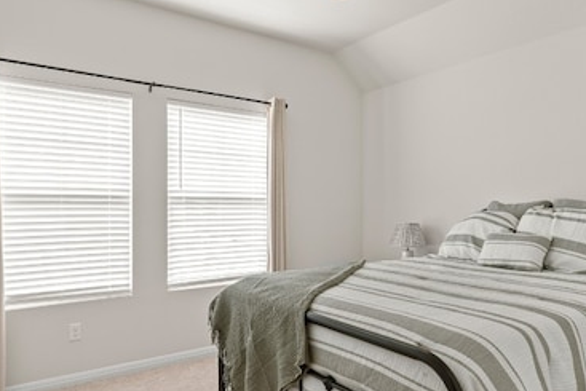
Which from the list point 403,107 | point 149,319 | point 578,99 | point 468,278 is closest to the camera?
point 468,278

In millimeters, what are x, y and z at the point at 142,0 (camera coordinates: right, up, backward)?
(-1078, 1438, -3931)

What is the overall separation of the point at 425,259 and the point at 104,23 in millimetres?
2835

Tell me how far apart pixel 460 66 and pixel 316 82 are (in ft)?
4.61

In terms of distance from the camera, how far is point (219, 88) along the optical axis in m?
4.31

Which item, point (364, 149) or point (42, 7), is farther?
point (364, 149)

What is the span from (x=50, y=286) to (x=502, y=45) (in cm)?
367

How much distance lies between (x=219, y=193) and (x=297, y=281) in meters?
2.10

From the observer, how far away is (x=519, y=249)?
2.76m

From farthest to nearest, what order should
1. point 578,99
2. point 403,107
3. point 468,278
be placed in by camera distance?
1. point 403,107
2. point 578,99
3. point 468,278

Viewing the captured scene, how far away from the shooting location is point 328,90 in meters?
4.95

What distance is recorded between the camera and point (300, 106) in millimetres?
4770

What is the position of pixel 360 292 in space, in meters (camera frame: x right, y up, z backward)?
(0.29, -0.42, -2.11)

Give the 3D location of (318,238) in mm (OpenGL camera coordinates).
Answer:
(267, -418, -4866)

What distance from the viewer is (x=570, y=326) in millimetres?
1633

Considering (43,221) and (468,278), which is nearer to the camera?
(468,278)

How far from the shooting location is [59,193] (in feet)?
12.0

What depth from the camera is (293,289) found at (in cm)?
224

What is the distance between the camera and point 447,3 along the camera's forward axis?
143 inches

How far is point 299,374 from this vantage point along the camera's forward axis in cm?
199

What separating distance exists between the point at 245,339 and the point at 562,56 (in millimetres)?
2852

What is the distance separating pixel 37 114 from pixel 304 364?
8.71 ft

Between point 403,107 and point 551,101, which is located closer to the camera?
point 551,101
